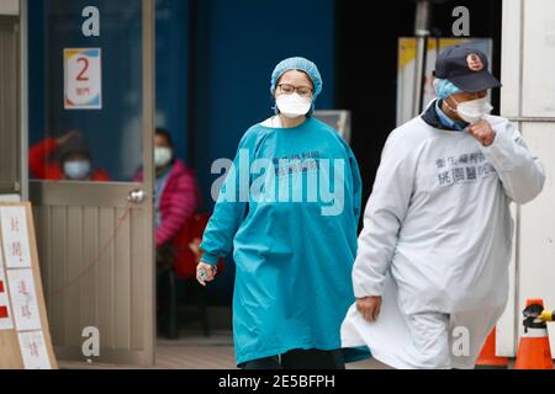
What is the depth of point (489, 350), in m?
18.149
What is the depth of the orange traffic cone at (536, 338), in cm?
1580.2
